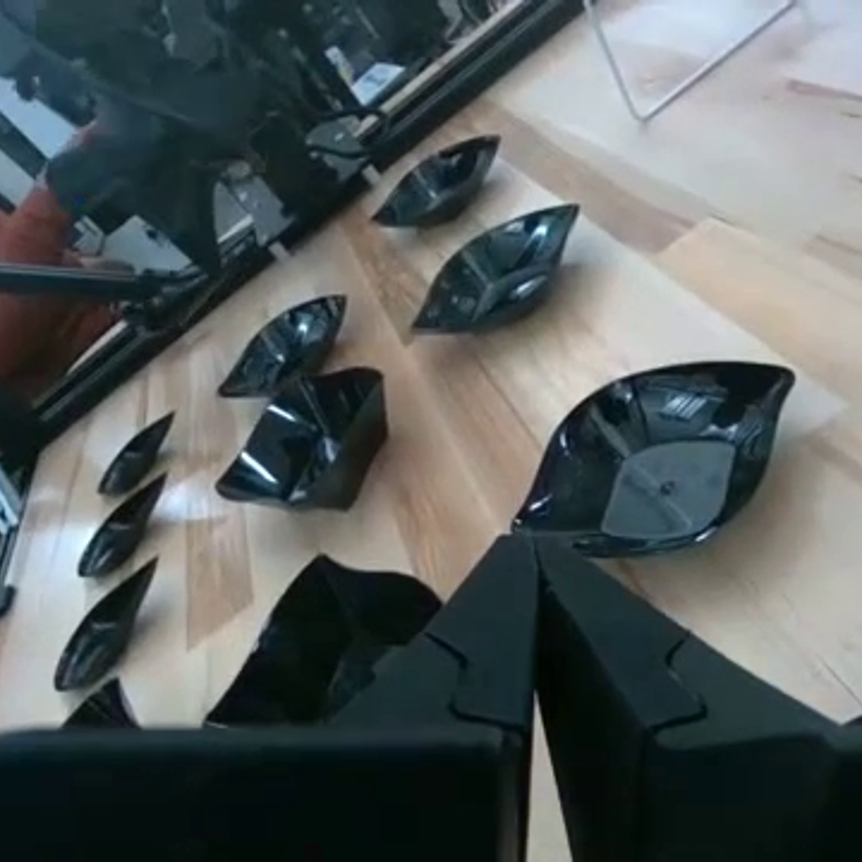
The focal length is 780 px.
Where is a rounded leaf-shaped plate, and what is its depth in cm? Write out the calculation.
Location: (439, 187)
Edge pixels: (400, 226), (490, 137)
Size in pixels = √((490 - 400)² + (226 - 137)²) = 127 px
Physical size ≈ 9.2 cm
Distance from the camera = focal length × physical size / size in pixels = 780 × 9.2 / 127 = 56.5 cm
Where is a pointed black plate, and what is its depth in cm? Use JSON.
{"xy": [657, 456], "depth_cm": 27.8}
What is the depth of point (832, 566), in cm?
23.7
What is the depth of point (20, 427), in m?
0.755
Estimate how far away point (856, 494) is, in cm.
24.6
